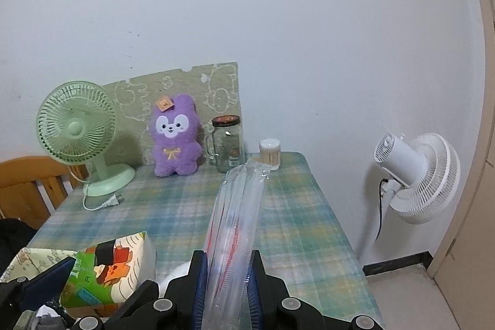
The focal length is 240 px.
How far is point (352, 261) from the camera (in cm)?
33.6
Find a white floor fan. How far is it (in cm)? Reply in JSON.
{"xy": [424, 167], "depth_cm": 50.2}
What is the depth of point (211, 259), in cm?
11.9
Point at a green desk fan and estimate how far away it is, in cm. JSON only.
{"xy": [77, 119], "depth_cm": 46.1}
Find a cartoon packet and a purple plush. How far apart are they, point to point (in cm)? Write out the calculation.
Cartoon packet: at (108, 271), depth ≈ 13.8 cm
Purple plush: at (175, 126), depth ≈ 60.5 cm
Gap across the image ≈ 23.9 cm
Depth gap = 60.5 − 13.8 = 46.7 cm
Distance = √(gap across the image² + depth gap²) = √(23.9² + 46.7²) = 52.5 cm
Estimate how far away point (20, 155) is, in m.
0.71
